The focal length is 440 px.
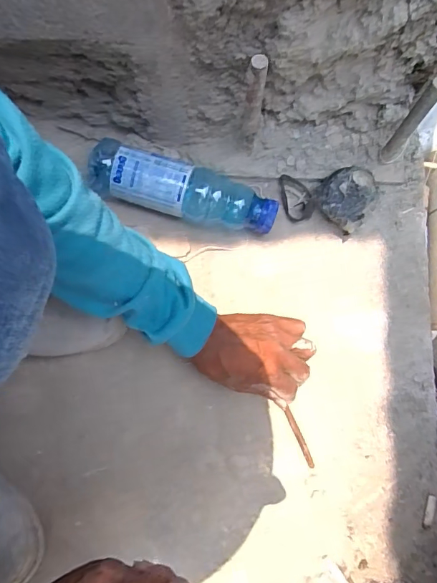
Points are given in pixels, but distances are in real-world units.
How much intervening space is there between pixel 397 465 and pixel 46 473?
38.2 cm

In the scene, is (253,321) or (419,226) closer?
(253,321)

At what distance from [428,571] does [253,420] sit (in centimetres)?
23.3

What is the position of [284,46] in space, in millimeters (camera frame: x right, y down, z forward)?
(59, -218, 387)

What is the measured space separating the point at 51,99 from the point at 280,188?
0.927 ft

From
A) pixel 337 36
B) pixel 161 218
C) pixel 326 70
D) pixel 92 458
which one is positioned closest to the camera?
pixel 337 36

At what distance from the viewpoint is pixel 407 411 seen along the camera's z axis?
0.486 meters

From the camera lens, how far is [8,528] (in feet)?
1.392

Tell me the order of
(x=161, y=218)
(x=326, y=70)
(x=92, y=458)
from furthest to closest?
(x=161, y=218), (x=92, y=458), (x=326, y=70)

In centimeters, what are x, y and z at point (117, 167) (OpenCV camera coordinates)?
(-11.2, -13.6, 48.2)

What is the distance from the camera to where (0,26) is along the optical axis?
0.360 metres

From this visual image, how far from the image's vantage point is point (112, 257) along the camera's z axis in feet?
1.148

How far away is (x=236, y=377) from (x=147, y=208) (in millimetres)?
228

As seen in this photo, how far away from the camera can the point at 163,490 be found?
47.7cm

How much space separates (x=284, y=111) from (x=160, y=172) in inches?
6.27

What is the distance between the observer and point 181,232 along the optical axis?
0.525m

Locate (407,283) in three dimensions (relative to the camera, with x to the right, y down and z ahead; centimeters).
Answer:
(22.5, -1.0, 51.9)

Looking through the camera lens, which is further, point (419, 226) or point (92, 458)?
point (419, 226)

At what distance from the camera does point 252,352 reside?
16.44 inches

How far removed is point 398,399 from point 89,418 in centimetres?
34.8

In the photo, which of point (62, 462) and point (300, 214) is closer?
point (62, 462)

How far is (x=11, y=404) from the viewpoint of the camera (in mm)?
489

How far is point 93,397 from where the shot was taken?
496 mm
